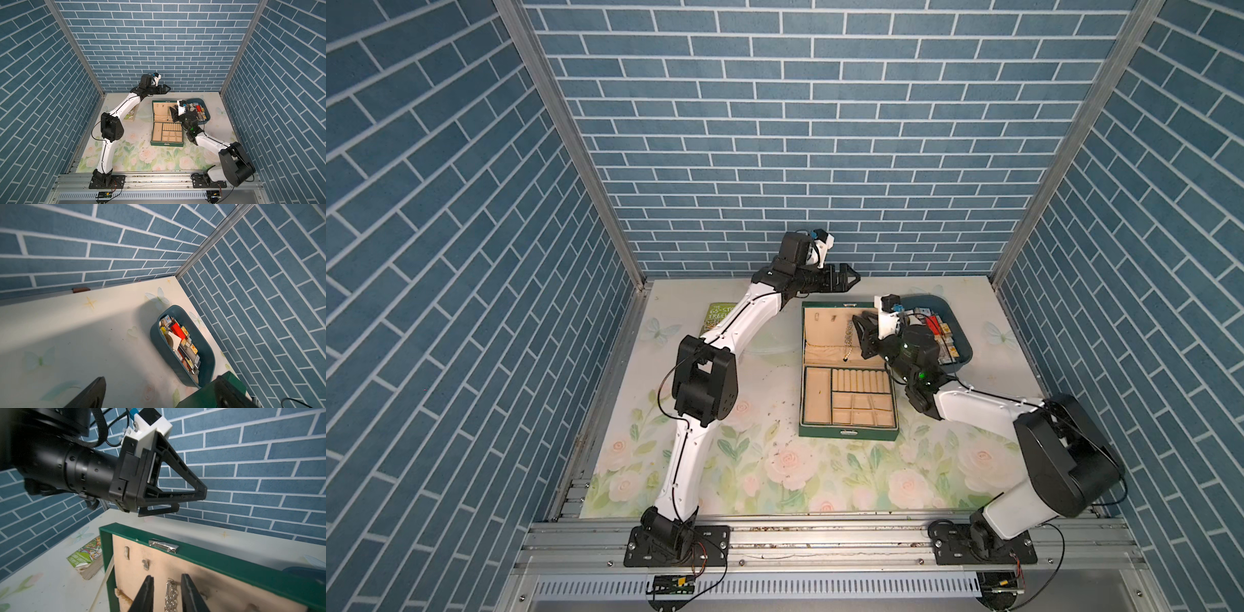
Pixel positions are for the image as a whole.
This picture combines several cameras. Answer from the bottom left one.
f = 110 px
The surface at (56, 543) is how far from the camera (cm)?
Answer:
I'd say 56.0 centimeters.
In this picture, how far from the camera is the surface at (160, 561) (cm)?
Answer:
It's 14.7 centimeters away.
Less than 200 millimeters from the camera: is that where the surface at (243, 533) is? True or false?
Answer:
false
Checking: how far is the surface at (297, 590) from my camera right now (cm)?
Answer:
About 7.7 centimeters.
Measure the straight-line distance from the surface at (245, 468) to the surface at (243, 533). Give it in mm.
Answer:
They're about 205 millimeters apart.
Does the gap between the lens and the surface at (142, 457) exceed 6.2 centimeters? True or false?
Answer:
true
